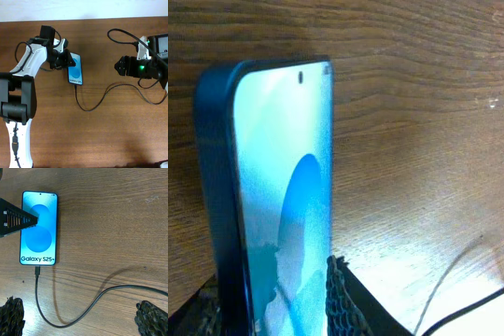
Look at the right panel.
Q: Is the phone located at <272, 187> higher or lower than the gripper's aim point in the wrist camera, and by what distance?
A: Up: 31 mm.
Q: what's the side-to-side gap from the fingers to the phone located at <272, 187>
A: Left: 4 mm.
